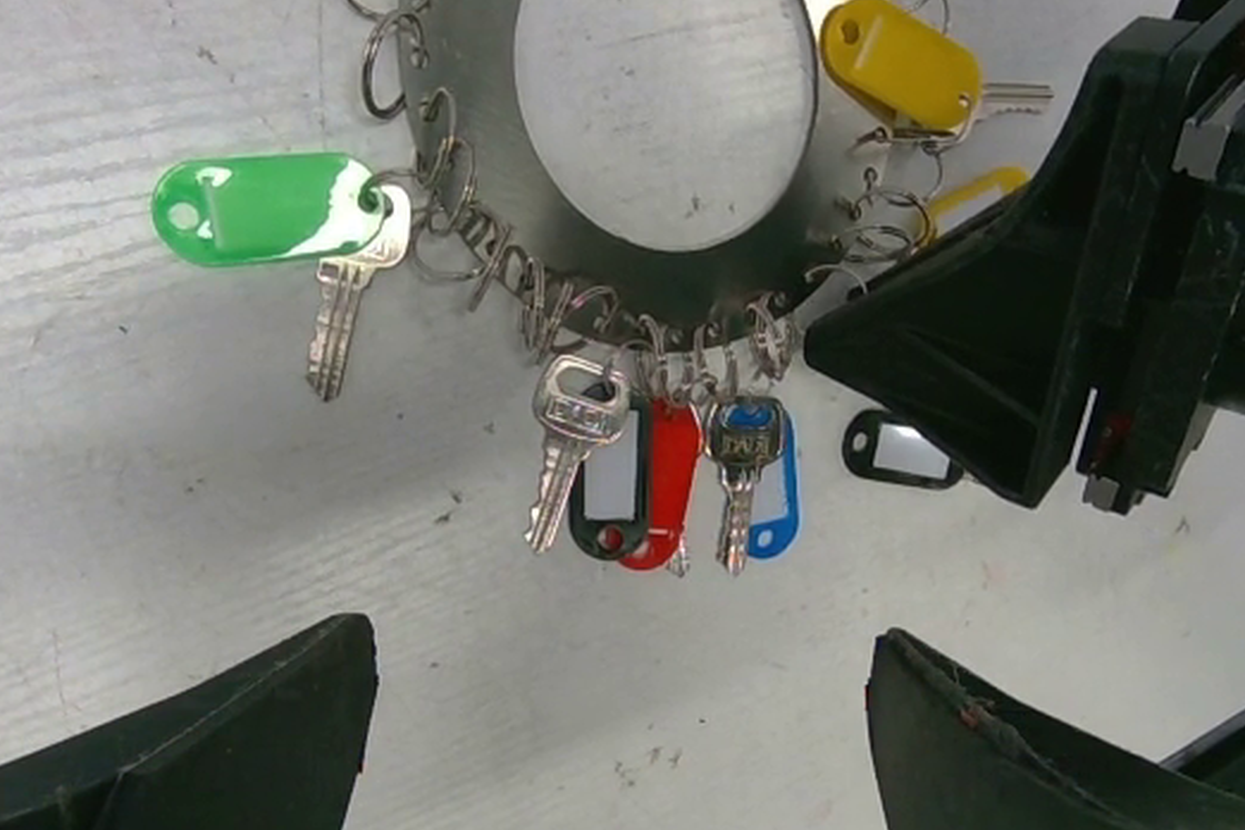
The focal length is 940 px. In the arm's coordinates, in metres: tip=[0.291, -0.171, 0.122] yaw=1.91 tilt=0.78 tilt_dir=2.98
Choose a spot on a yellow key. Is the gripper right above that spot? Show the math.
Yellow key: at (905, 70)
Going straight down, the gripper lands at: (456, 517)
Gap right in the image ≈ 0.122 m
Gap up in the image ≈ 0.118 m
Image right, in the arm's axes = (cos(yaw), sin(yaw)) = (cos(1.91), sin(1.91)) = (-0.333, 0.943)
Image up, in the arm's axes = (-sin(yaw), cos(yaw)) = (-0.943, -0.333)
Move = gap right × image right + gap up × image up = 0.122 × (-0.333, 0.943) + 0.118 × (-0.943, -0.333) = (-0.152, 0.076) m
New position = tip + move = (0.291, -0.171) + (-0.152, 0.076) = (0.139, -0.095) m
Length of the move = √((-0.152)² + 0.076²) = 0.170 m
Lined up (within 0.02 m)? 0.170 ≥ 0.02, so no
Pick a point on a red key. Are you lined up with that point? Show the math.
Red key: at (671, 423)
Going straight down, the gripper lands at: (456, 517)
Gap right in the image ≈ 0.059 m
Gap up in the image ≈ 0.023 m
Image right, in the arm's axes = (cos(yaw), sin(yaw)) = (cos(1.91), sin(1.91)) = (-0.333, 0.943)
Image up, in the arm's axes = (-sin(yaw), cos(yaw)) = (-0.943, -0.333)
Move = gap right × image right + gap up × image up = 0.059 × (-0.333, 0.943) + 0.023 × (-0.943, -0.333) = (-0.041, 0.048) m
New position = tip + move = (0.291, -0.171) + (-0.041, 0.048) = (0.250, -0.123) m
Length of the move = √((-0.041)² + 0.048²) = 0.063 m
Lined up (within 0.02 m)? 0.063 ≥ 0.02, so no
